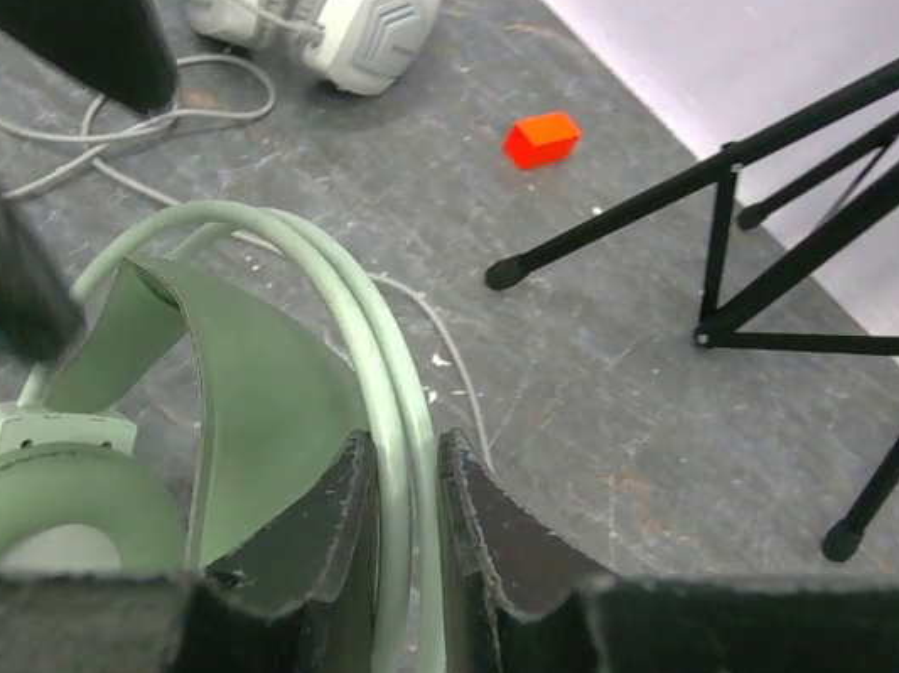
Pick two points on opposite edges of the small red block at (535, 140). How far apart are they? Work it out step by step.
Real size ≈ 5.8 cm
Edges: (505, 149), (579, 129)
Size in the image = √((579 - 505)² + (149 - 129)²) = 77 px
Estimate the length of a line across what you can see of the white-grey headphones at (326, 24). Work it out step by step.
Real size ≈ 15.9 cm
Edges: (189, 24), (434, 24)
Size in the image = 434 - 189 = 245 px
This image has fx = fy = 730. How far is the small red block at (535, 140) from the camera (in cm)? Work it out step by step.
Distance from the camera = focal length · real size / size in the image = 730 · 5.8 / 77 = 55.0 cm
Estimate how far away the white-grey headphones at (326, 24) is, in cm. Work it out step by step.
Distance from the camera = focal length · real size / size in the image = 730 · 15.9 / 245 = 47.4 cm
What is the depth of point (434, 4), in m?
0.49
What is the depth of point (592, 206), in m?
0.55
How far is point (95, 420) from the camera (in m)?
0.25
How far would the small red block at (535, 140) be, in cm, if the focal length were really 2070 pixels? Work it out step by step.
Distance from the camera = focal length · real size / size in the image = 2070 · 5.8 / 77 = 155.9 cm
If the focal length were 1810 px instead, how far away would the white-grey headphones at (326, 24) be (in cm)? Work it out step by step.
Distance from the camera = focal length · real size / size in the image = 1810 · 15.9 / 245 = 117.5 cm
